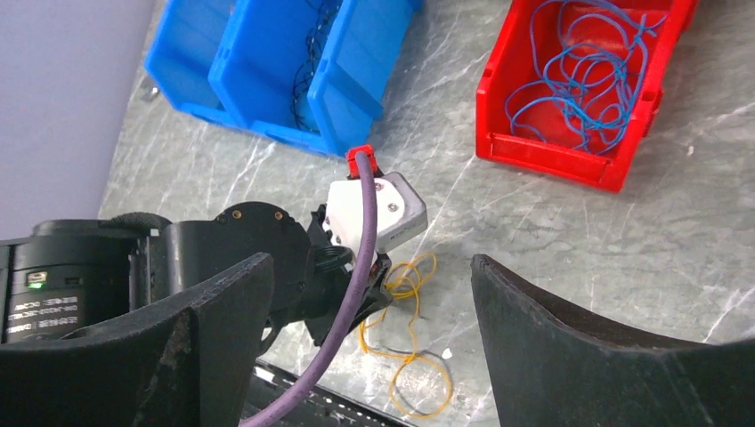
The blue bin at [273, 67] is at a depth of 18 inches.
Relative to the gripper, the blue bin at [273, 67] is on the left.
